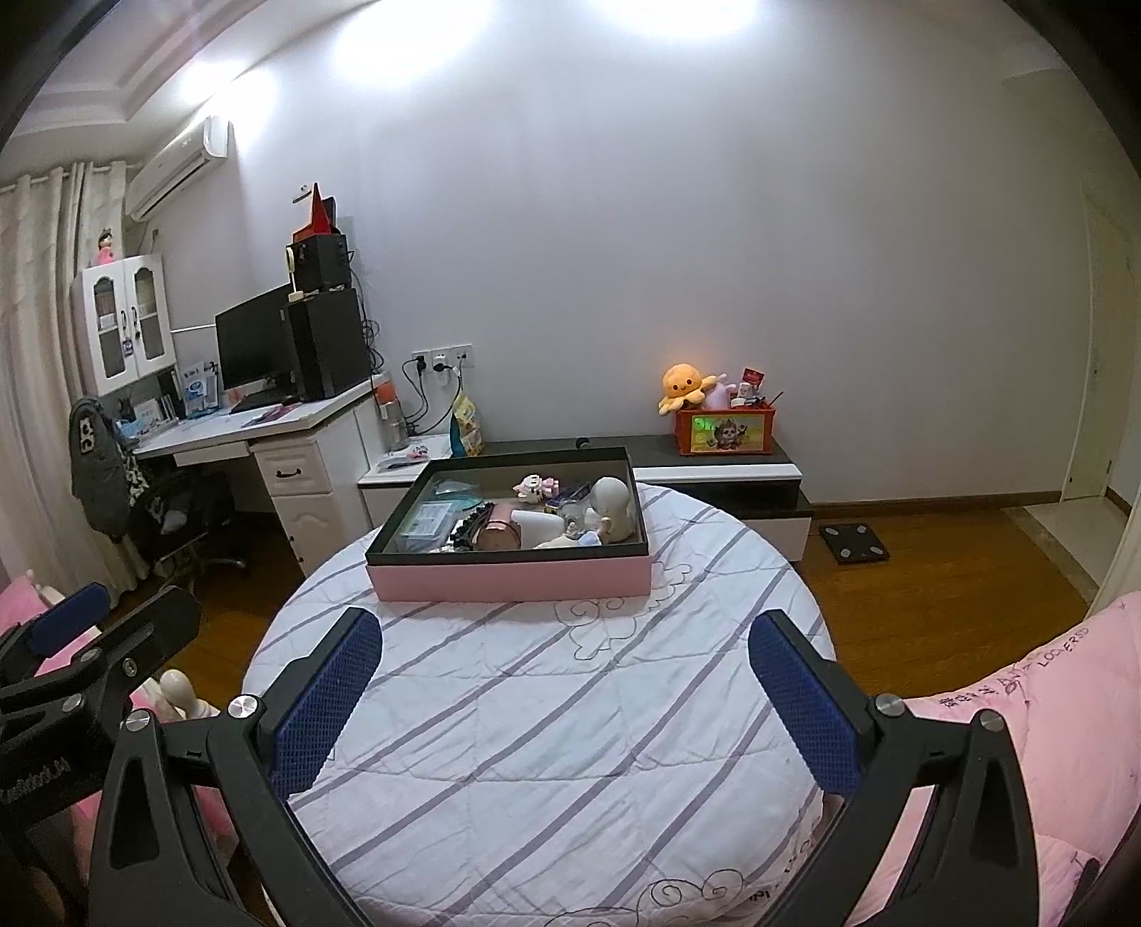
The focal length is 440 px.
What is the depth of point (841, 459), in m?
1.575
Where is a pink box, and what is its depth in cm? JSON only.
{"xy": [612, 571], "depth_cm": 40.0}
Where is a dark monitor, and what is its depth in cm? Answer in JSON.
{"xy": [251, 329], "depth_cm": 142.3}
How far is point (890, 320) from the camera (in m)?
1.291
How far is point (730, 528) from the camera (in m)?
0.490
